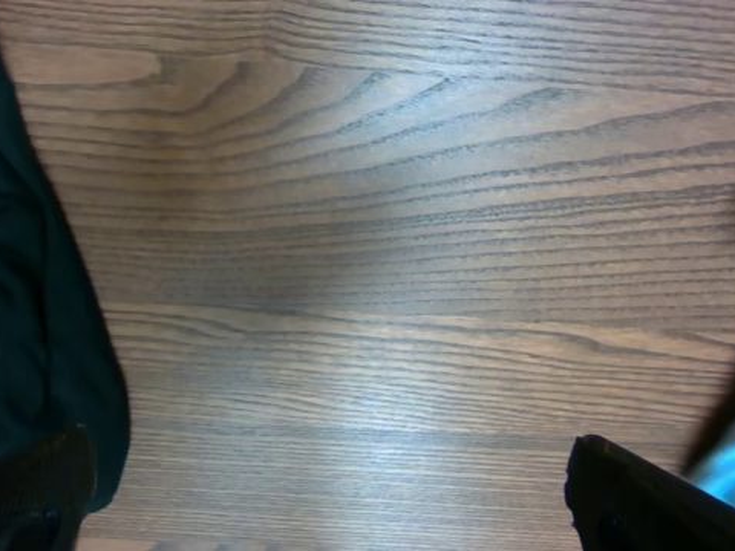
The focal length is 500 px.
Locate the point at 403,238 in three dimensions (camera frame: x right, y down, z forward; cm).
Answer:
(1.8, -1.9, 25.6)

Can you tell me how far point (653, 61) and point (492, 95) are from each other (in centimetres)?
7.6

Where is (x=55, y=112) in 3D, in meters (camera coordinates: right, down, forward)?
(-0.146, -0.077, 0.222)

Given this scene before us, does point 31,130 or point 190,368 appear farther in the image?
point 190,368

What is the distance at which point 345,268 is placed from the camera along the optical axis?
0.258 metres

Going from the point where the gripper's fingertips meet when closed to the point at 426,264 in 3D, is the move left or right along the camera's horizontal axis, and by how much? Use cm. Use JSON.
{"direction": "right", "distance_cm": 3.7}

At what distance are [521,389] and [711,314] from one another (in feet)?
0.362

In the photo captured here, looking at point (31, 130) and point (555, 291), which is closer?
point (31, 130)

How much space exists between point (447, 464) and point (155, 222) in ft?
0.710

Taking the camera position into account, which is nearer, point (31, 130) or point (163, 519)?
point (31, 130)

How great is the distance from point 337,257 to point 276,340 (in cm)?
5.7

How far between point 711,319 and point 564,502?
0.458 feet

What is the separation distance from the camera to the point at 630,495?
7.9 cm

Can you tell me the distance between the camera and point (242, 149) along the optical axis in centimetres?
23.5

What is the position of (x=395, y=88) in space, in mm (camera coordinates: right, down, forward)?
(13, -87, 233)

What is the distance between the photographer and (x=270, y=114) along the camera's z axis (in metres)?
0.232

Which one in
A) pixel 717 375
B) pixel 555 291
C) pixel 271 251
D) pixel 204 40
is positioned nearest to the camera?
pixel 204 40

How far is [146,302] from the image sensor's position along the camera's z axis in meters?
0.255

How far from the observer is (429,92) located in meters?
0.235

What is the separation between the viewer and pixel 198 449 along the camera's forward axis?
0.936 ft

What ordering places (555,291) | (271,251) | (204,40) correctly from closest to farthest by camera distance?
(204,40) → (271,251) → (555,291)

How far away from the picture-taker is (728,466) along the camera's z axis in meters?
0.301

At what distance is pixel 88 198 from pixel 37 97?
50 millimetres

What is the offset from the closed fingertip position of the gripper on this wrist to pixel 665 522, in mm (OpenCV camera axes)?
(49, 1, -23)

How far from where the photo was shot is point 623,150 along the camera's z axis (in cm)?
25.1

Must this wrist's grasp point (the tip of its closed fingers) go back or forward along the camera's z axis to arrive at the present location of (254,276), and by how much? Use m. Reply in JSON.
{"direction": "forward", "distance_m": 0.161}

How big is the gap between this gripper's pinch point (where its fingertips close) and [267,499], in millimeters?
236
